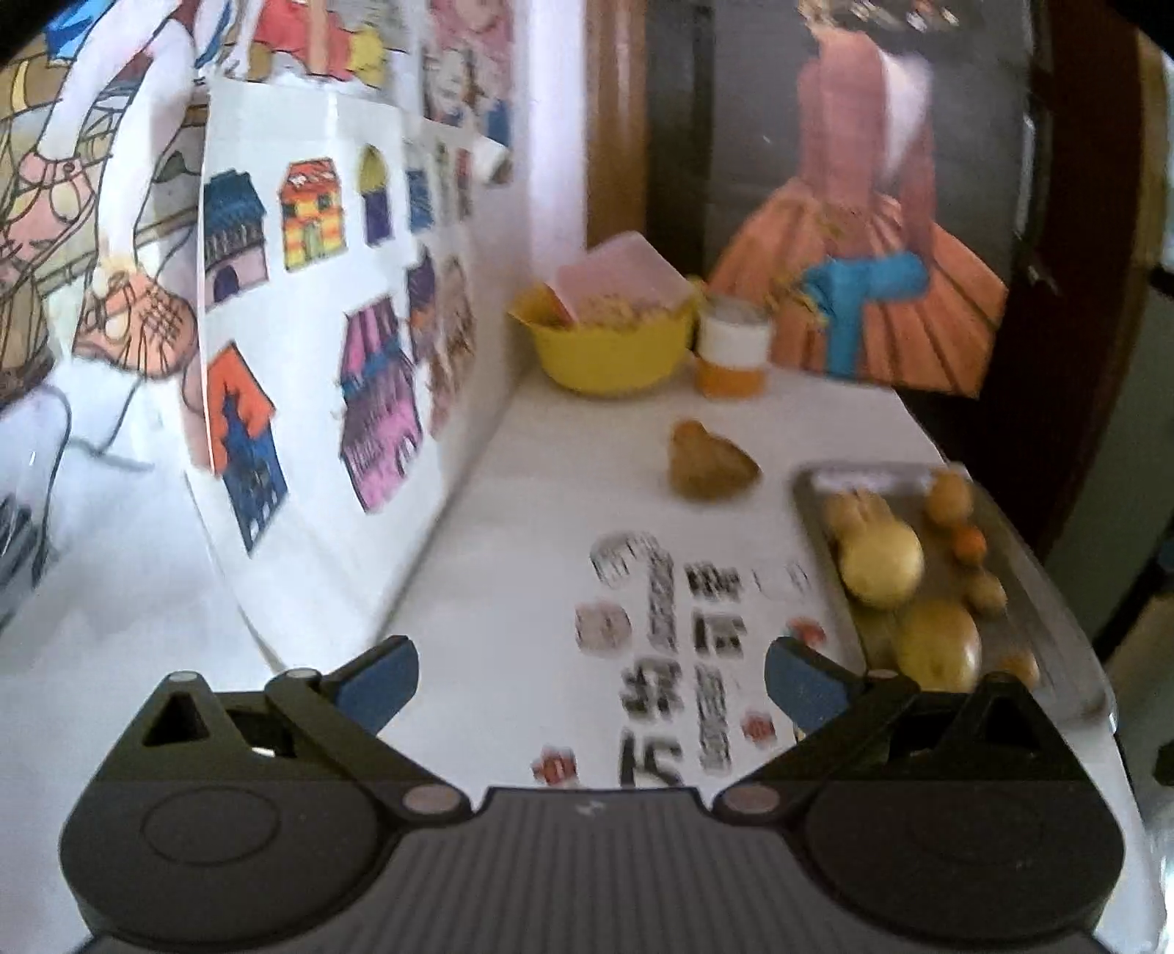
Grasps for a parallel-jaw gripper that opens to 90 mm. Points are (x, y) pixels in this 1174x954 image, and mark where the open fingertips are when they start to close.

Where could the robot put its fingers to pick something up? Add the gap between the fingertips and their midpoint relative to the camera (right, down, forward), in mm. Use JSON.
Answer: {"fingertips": [[933, 544], [993, 568]], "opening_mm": 60, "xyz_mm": [302, 37, 364]}

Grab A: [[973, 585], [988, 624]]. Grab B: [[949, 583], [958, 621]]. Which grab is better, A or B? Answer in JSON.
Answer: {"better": "A", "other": "misses"}

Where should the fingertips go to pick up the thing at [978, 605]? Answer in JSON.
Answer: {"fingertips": [[969, 578], [998, 631]]}

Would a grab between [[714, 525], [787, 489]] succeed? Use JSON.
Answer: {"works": false, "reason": "misses"}

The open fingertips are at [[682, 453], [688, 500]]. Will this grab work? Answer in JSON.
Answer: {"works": true}

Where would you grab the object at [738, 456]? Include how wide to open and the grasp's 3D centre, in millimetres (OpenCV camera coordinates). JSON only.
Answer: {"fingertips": [[661, 476], [765, 473]], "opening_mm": 88, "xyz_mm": [100, -28, 429]}

